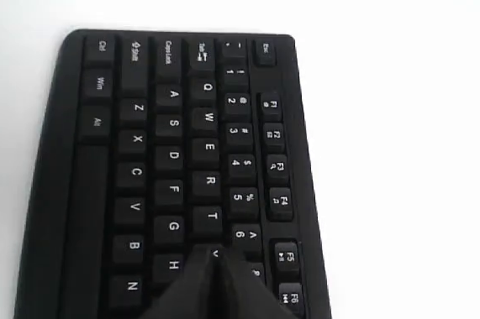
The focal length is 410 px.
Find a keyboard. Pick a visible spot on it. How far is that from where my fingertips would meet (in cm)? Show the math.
Where the fingertips would meet: at (215, 298), depth ≈ 12.0 cm
Keyboard: at (174, 147), depth ≈ 21.6 cm
Forward = object depth - fingertip depth = 21.6 - 12.0 = 9.6 cm
Right of the fingertips ≈ -2.0 cm
Down from the fingertips ≈ -5.2 cm
Distance = sqrt(forward^2 + right^2 + down^2) = sqrt(9.6^2 + (-2.0)^2 + (-5.2)^2) = 11.1 cm
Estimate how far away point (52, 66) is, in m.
0.248
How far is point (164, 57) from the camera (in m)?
0.236
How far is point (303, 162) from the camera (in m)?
0.223
